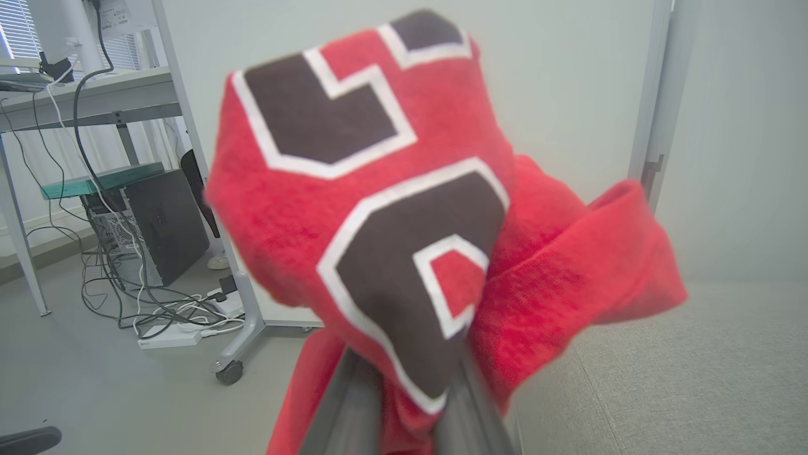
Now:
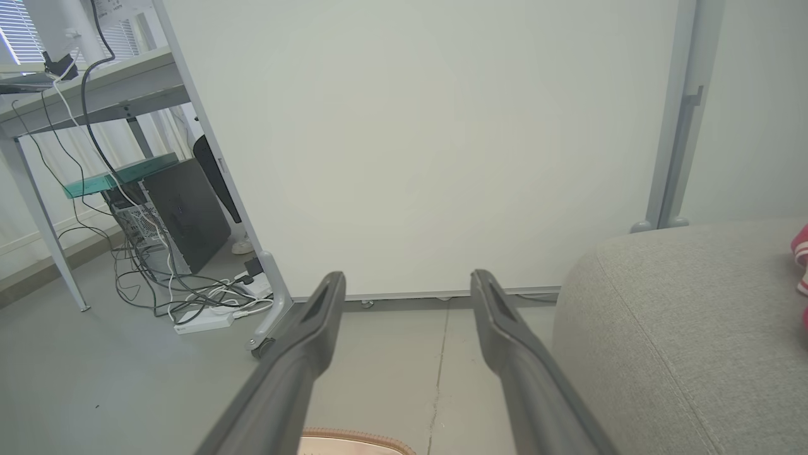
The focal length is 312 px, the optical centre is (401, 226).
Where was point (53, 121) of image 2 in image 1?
[41, 122]
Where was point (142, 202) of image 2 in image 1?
[121, 209]
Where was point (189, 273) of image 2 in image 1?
[160, 285]
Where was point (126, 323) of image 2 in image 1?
[87, 333]
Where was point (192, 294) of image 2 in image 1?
[160, 307]
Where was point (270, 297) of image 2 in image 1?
[242, 317]
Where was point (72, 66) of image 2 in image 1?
[69, 71]
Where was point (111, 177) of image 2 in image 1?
[92, 182]
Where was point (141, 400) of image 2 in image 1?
[94, 417]
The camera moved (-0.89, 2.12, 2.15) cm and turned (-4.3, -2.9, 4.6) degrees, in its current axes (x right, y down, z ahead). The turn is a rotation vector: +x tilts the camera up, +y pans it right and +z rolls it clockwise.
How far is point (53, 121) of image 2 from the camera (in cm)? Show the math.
Match in image 1: (41, 122)
Lens distortion: too large to triangulate
Estimated depth ~ 80.1 cm
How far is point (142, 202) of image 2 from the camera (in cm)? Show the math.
Match in image 1: (121, 209)
Lens distortion: small
With the camera's turn undone = (121, 209) rotated by (4.3, 2.9, -4.6) degrees = (146, 208)
Disparity in y = 208 - 202 = 6 px, too small to triangulate
Estimated depth ~ 118.1 cm
